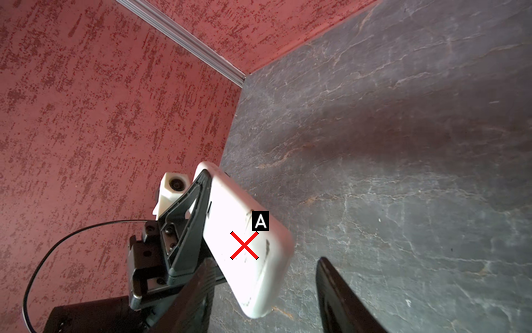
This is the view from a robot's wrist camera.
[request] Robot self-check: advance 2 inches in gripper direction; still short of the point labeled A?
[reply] no
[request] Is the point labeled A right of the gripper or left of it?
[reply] left
